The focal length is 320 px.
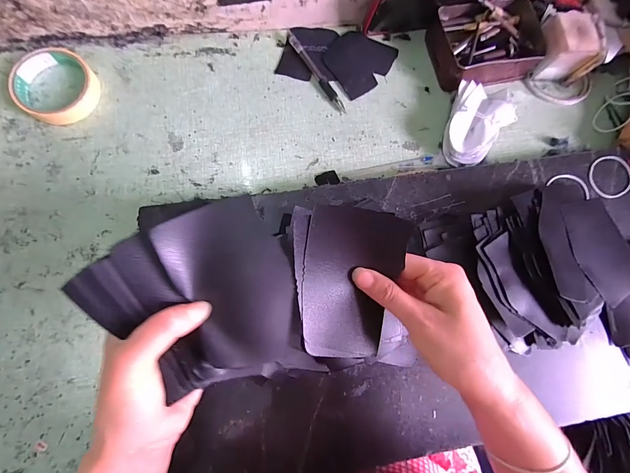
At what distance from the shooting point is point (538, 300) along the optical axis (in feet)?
1.041

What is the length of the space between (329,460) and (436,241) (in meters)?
0.249

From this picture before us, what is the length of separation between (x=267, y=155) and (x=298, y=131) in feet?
0.170

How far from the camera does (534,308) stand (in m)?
0.315

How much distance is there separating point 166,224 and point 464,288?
0.663 ft

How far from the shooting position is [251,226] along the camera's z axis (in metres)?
0.219

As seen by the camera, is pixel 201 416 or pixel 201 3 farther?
pixel 201 3

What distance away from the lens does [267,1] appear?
392 millimetres

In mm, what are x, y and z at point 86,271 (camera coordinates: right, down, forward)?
(-137, 21, 192)

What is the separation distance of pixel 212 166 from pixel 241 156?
0.123ft

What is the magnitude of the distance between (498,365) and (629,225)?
0.334 meters

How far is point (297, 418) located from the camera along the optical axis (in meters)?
0.320

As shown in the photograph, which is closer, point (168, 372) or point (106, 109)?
point (168, 372)

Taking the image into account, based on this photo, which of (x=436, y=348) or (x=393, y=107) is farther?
(x=393, y=107)

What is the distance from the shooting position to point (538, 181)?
1.275ft

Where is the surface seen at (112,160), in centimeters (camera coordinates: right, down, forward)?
(-24.3, -9.1, 38.1)

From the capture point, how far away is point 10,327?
33.6cm

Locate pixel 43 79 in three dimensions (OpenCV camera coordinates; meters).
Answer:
(-0.336, -0.194, 0.393)

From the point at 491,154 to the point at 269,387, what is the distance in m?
0.394

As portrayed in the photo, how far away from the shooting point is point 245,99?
1.339 feet

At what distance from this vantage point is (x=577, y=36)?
391 mm

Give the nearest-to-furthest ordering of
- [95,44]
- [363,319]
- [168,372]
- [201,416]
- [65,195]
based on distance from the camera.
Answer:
[168,372] < [363,319] < [201,416] < [65,195] < [95,44]

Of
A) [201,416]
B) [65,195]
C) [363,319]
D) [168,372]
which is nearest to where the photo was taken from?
[168,372]
